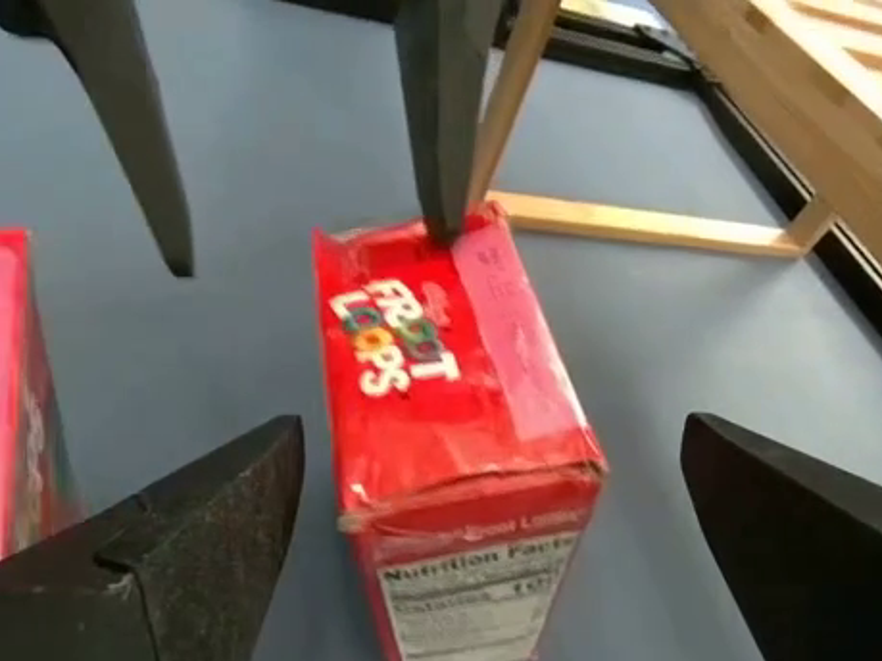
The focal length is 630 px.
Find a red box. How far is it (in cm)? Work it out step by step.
Location: (467, 458)
Endpoints: (334, 465), (584, 422)
Size in the image = √((584 − 334)² + (465 − 422)²) = 254 px
Real size ≈ 4.2 cm
Depth = focal length × real size ÷ size in the image = 630 × 4.2 ÷ 254 = 10.4 cm
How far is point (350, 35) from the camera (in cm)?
45.2
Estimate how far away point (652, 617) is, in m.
0.226
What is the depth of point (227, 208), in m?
0.298
